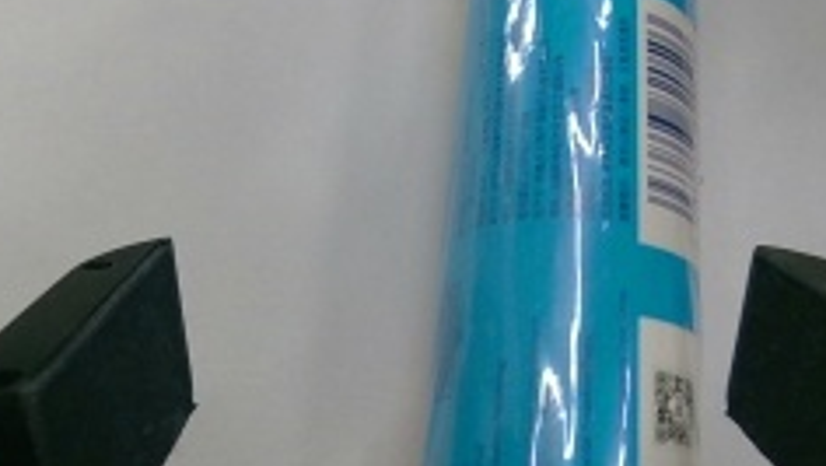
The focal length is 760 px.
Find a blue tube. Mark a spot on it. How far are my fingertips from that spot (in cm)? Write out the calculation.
Where the fingertips would meet: pixel (443, 275), depth ≈ 10.8 cm
Blue tube: pixel (568, 324), depth ≈ 15.0 cm
Ahead = object depth - fingertip depth = 15.0 - 10.8 = 4.2 cm
Right of the fingertips ≈ 2.7 cm
Down from the fingertips ≈ 0.8 cm
Straight-line distance = sqrt(ahead^2 + right^2 + down^2) = sqrt(4.2^2 + 2.7^2 + 0.8^2) = 5.1 cm
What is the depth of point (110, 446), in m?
0.083
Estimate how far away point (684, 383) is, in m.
0.153
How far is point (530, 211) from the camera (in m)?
0.157
